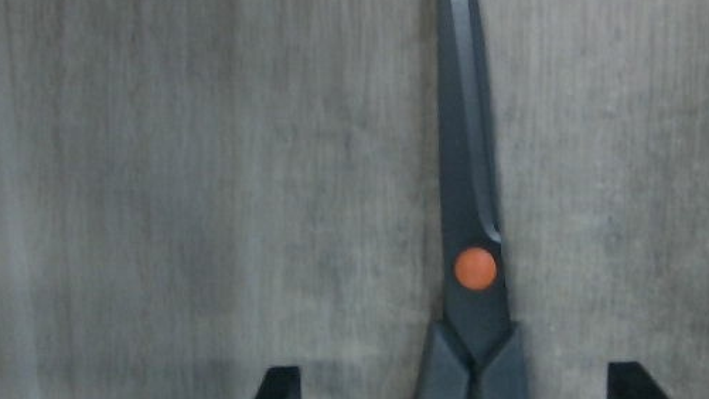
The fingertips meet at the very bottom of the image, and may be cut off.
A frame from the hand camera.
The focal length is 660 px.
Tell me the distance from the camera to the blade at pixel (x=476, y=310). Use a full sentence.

Looking through the camera, the blade at pixel (x=476, y=310) is about 16.1 cm away.

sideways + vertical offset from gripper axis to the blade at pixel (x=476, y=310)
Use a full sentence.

For a straight-on approach to the blade at pixel (x=476, y=310), shift the end effector 0.6 cm right and 1.9 cm up.

